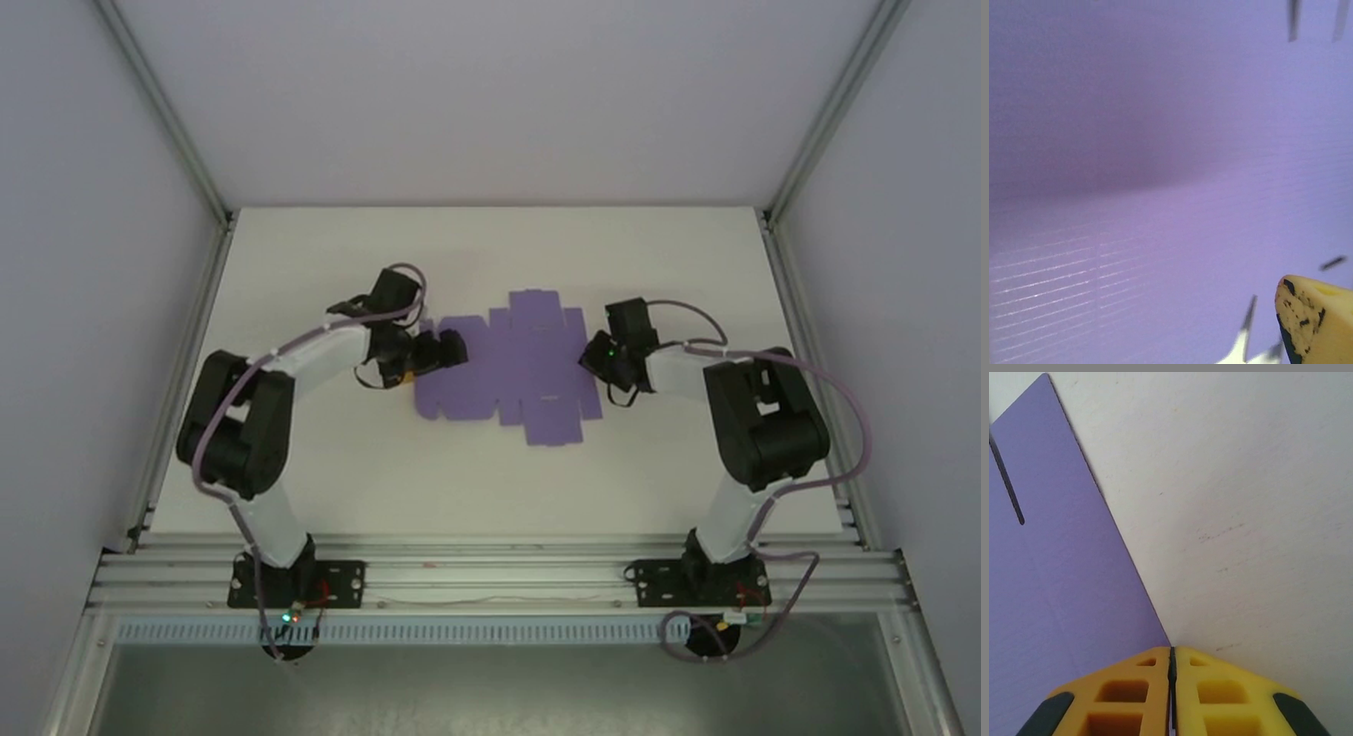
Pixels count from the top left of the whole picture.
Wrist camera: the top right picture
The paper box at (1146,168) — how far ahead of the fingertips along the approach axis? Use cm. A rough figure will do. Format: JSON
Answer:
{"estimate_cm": 6}
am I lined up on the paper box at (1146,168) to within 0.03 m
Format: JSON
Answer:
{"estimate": true}
